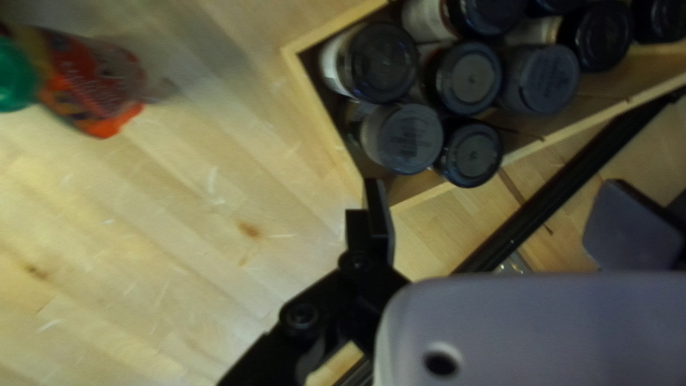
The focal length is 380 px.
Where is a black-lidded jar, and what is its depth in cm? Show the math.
Location: (368, 57)
Endpoints: (368, 23), (368, 101)
Size in the image = 101 − 23 = 78 px
Physical size ≈ 4.2 cm
Depth = focal length × physical size / size in the image = 380 × 4.2 / 78 = 20.5 cm
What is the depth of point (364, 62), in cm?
21.1
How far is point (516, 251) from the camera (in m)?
0.421
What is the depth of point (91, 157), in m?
0.293
